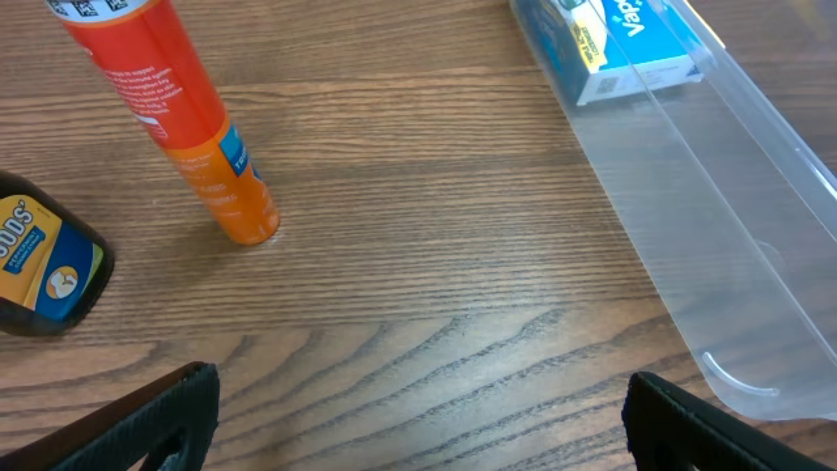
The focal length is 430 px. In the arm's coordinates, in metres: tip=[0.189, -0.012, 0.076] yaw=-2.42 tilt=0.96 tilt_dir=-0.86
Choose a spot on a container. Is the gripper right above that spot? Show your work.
Container: pixel (751, 309)
Going straight down, the gripper lands at: (413, 425)
Error right in the image ≈ 0.155 m
Error up in the image ≈ 0.049 m
Image right, in the arm's axes = (cos(yaw), sin(yaw)) = (cos(-2.42), sin(-2.42)) = (-0.751, -0.661)
Image up, in the arm's axes = (-sin(yaw), cos(yaw)) = (0.661, -0.751)
Move = error right * image right + error up * image up = 0.155 * (-0.751, -0.661) + 0.049 * (0.661, -0.751) = (-0.084, -0.139) m
New position = tip + move = (0.189, -0.012) + (-0.084, -0.139) = (0.105, -0.151) m
Distance to move = sqrt((-0.084)^2 + (-0.139)^2) = 0.162 m
Lined up (within 0.02 m)? 0.162 >= 0.02, so no
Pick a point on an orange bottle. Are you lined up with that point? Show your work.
Orange bottle: pixel (128, 32)
Going straight down, the gripper lands at: (413, 425)
Error right in the image ≈ -0.082 m
Error up in the image ≈ 0.091 m
Image right, in the arm's axes = (cos(yaw), sin(yaw)) = (cos(-2.42), sin(-2.42)) = (-0.751, -0.661)
Image up, in the arm's axes = (-sin(yaw), cos(yaw)) = (0.661, -0.751)
Move = error right * image right + error up * image up = -0.082 * (-0.751, -0.661) + 0.091 * (0.661, -0.751) = (0.122, -0.014) m
New position = tip + move = (0.189, -0.012) + (0.122, -0.014) = (0.311, -0.026) m
Distance to move = sqrt(0.122^2 + (-0.014)^2) = 0.123 m
Lined up (within 0.02 m)? 0.123 >= 0.02, so no
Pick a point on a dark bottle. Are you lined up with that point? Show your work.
Dark bottle: pixel (56, 255)
Going straight down, the gripper lands at: (413, 425)
Error right in the image ≈ -0.148 m
Error up in the image ≈ 0.060 m
Image right, in the arm's axes = (cos(yaw), sin(yaw)) = (cos(-2.42), sin(-2.42)) = (-0.751, -0.661)
Image up, in the arm's axes = (-sin(yaw), cos(yaw)) = (0.661, -0.751)
Move = error right * image right + error up * image up = -0.148 * (-0.751, -0.661) + 0.060 * (0.661, -0.751) = (0.151, 0.053) m
New position = tip + move = (0.189, -0.012) + (0.151, 0.053) = (0.340, 0.041) m
Distance to move = sqrt(0.151^2 + 0.053^2) = 0.160 m
Lined up (within 0.02 m)? 0.160 >= 0.02, so no
